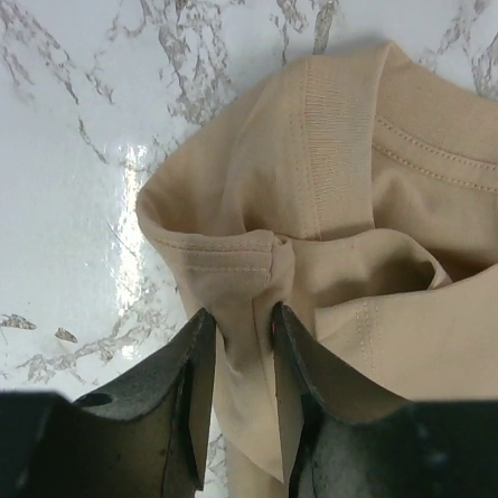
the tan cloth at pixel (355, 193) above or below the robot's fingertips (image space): above
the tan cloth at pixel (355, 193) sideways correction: right by 37 mm
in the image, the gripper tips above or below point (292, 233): below
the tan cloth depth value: 145 mm
